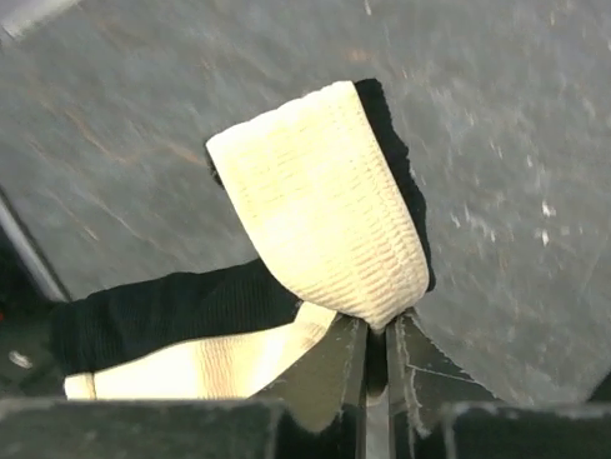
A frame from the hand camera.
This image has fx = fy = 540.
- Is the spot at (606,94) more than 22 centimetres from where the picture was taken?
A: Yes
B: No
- A: Yes
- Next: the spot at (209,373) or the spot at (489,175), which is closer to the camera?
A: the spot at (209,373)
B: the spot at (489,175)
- A: the spot at (209,373)
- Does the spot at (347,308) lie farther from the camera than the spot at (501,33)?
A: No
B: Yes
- A: No
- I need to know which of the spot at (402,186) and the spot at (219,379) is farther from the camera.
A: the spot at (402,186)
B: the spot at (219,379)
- B: the spot at (219,379)
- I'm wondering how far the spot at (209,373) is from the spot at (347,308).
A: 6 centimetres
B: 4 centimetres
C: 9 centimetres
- C: 9 centimetres
